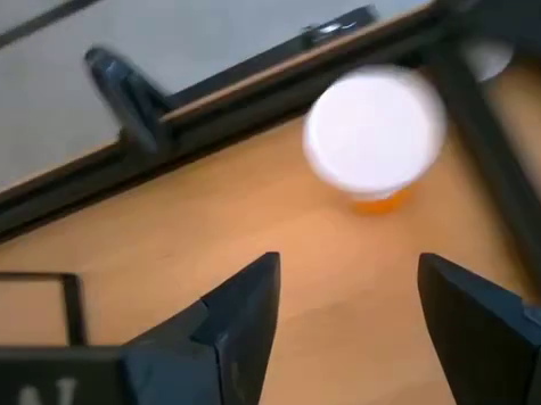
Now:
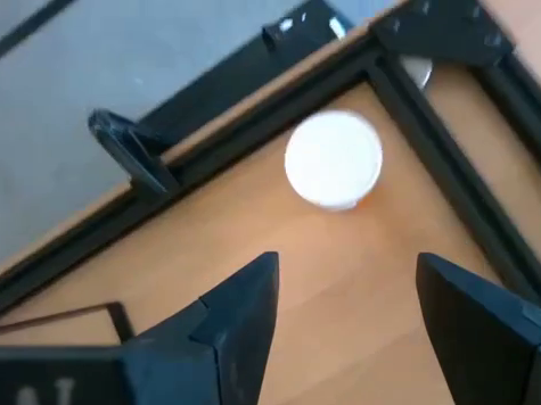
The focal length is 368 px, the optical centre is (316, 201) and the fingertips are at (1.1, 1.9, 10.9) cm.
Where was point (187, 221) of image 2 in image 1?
[179, 193]
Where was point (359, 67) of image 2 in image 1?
[418, 44]
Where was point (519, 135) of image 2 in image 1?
out of view
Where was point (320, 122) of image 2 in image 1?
[362, 83]
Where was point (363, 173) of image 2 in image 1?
[407, 155]
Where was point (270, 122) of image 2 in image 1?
[298, 90]
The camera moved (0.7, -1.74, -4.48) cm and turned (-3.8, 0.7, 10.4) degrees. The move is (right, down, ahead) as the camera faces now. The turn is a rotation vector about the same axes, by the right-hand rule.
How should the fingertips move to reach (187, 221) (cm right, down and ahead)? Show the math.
In image 1: (179, 193)
Lens distortion: small
With the camera's turn undone = (179, 193) rotated by (3.8, -0.7, -10.4) degrees = (172, 194)
Shift in y = 194 - 221 = -27 px
Pixels from centre = 194 - 201 = -7 px
Depth = (focal length * move down - pixels from centre * move ahead) / shift = (368 * (-1.74) - (-7) * (-4.48)) / (-27) = (-640.32 - 31.36) / (-27) = -671.68 / (-27) = 24.9 cm
Right of the camera = (x - centre x) * depth / focal length = (187 - 316) * 24.9 / 368 = -8.7 cm
Down from the camera = (y - centre y) * depth / focal length = (221 - 201) * 24.9 / 368 = 1.4 cm
From the fingertips = (right, down, depth) - fingertips = (-8.7, 1.4, 24.9) - (1.1, 1.9, 10.9) = (-9.8, -0.5, 14.0) cm
Between the fingers? no
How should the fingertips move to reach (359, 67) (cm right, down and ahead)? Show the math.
In image 1: (418, 44)
Lens distortion: small
With the camera's turn undone = (418, 44) rotated by (3.8, -0.7, -10.4) degrees = (383, -1)
Shift in y = -1 - 67 = -68 px
Pixels from centre = -1 - 201 = -202 px
Depth = (focal length * move down - pixels from centre * move ahead) / shift = (368 * (-1.74) - (-202) * (-4.48)) / (-68) = (-640.32 - 904.96) / (-68) = -1545.28 / (-68) = 22.7 cm
Right of the camera = (x - centre x) * depth / focal length = (359 - 316) * 22.7 / 368 = 2.7 cm
Down from the camera = (y - centre y) * depth / focal length = (67 - 201) * 22.7 / 368 = -8.3 cm
From the fingertips = (right, down, depth) - fingertips = (2.7, -8.3, 22.7) - (1.1, 1.9, 10.9) = (1.6, -10.2, 11.8) cm
Between the fingers? no
